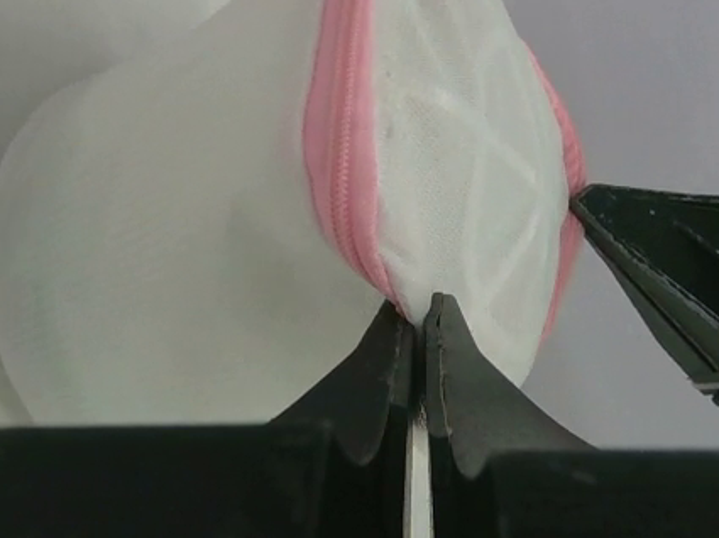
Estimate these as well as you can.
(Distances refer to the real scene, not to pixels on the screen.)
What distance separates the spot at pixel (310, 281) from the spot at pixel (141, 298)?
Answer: 5.1cm
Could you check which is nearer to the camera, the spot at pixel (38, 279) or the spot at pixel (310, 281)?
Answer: the spot at pixel (310, 281)
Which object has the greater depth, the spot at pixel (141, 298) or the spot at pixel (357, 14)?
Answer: the spot at pixel (141, 298)
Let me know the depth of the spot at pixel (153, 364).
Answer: 17.9cm
